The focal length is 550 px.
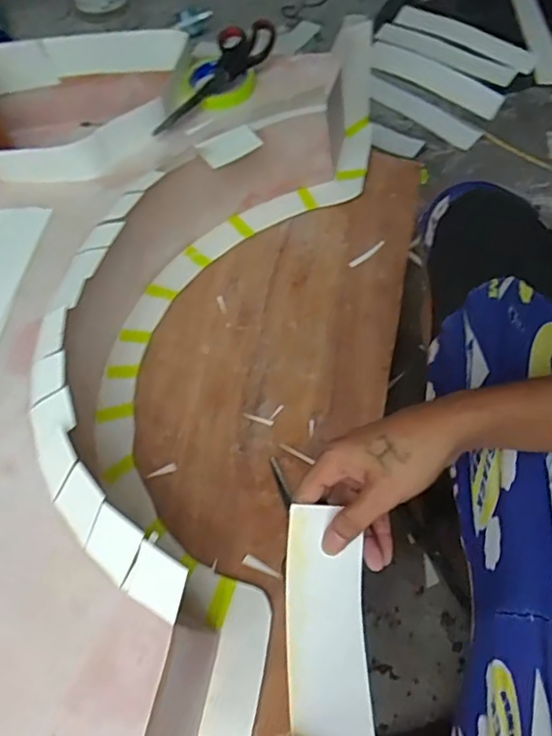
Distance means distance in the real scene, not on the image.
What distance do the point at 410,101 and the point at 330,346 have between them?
0.838m

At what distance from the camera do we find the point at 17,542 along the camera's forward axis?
0.469 meters

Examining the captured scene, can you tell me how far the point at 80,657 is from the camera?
0.423 metres

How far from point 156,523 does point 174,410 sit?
13.5 cm

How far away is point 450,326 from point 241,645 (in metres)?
0.358

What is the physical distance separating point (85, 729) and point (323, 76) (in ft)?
2.576

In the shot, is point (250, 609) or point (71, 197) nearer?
point (250, 609)

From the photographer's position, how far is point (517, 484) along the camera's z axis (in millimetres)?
399

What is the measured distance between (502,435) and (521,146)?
1011mm

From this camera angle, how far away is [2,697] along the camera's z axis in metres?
0.415

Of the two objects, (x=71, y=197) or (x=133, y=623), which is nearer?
(x=133, y=623)

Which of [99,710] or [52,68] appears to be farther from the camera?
[52,68]

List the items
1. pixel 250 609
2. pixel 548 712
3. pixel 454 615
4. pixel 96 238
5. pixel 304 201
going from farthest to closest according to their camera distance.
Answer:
pixel 304 201 → pixel 454 615 → pixel 96 238 → pixel 250 609 → pixel 548 712

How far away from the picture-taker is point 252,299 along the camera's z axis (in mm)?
738

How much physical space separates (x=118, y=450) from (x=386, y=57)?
1.172m

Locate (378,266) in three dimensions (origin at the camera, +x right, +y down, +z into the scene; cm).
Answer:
(14.0, -13.8, 73.7)

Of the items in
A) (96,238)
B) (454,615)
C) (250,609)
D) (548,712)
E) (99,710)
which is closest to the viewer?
(548,712)

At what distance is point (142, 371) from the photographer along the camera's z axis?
705 mm

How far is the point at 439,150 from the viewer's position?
47.04 inches

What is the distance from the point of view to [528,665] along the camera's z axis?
352mm

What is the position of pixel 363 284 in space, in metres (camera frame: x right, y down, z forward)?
(0.119, -0.113, 0.731)

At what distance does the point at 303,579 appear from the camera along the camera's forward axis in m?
0.397

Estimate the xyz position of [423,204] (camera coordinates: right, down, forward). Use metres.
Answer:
(0.300, -0.332, 1.092)
